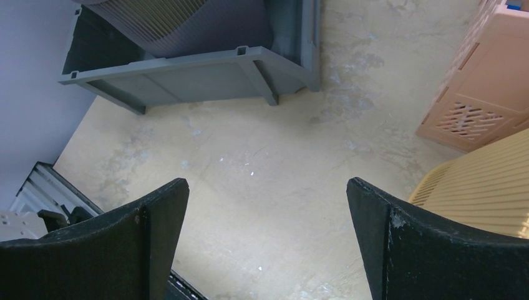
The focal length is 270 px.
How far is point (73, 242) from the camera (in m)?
0.06
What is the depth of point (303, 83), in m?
0.46
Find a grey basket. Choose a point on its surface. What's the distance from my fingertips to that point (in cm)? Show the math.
Where the fingertips would meet: pixel (266, 182), depth ≈ 15.0 cm
Grey basket: pixel (140, 80), depth ≈ 48.0 cm
Forward = object depth - fingertip depth = 48.0 - 15.0 = 33.0 cm
Right of the fingertips ≈ -23.0 cm
Down from the fingertips ≈ -14.6 cm
Distance = sqrt(forward^2 + right^2 + down^2) = sqrt(33.0^2 + (-23.0)^2 + (-14.6)^2) = 42.8 cm
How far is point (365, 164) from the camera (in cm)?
44.9
